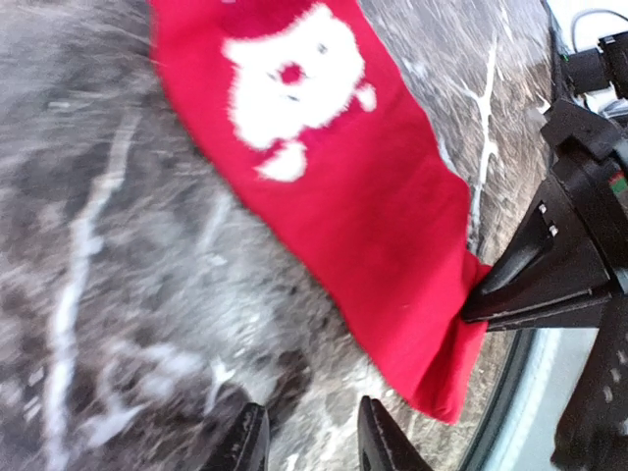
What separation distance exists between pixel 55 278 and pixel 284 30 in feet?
0.347

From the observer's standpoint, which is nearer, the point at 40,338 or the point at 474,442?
the point at 40,338

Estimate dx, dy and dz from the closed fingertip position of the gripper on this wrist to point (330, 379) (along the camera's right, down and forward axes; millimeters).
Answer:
(7, -1, 24)

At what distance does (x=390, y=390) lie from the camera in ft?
0.430

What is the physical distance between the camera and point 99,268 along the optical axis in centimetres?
7.6

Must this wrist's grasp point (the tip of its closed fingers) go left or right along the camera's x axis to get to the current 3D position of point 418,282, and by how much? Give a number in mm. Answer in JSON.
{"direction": "right", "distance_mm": 41}

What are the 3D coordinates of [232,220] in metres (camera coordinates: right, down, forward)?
(-0.022, -0.005, 0.096)

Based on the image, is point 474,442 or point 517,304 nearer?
point 517,304

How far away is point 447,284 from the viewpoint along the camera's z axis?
0.132m

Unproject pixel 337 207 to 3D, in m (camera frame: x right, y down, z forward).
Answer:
(0.010, -0.010, 0.113)

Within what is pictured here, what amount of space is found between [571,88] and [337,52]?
1.334 ft

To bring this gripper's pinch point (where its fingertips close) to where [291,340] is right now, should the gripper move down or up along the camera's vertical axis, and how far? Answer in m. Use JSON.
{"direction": "up", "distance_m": 0.018}

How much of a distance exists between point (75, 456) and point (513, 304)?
166 millimetres

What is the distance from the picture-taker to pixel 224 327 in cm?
9.4

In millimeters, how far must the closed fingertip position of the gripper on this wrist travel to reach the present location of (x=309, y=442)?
30

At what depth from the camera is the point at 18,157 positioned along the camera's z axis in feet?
0.208

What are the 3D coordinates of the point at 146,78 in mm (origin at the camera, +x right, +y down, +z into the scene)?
(-46, -46, 82)

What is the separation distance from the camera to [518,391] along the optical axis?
8.35 inches

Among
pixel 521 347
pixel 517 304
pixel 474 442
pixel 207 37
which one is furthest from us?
pixel 521 347

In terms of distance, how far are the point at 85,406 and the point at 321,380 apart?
0.256ft

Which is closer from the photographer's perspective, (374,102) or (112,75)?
(112,75)

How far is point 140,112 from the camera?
3.22 inches

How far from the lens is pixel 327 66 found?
11.3cm

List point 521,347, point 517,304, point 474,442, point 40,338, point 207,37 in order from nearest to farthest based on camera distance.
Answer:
point 40,338 → point 207,37 → point 517,304 → point 474,442 → point 521,347

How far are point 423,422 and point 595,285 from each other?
4.12 inches

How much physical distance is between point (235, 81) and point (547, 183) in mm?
139

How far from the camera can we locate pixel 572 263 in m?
0.091
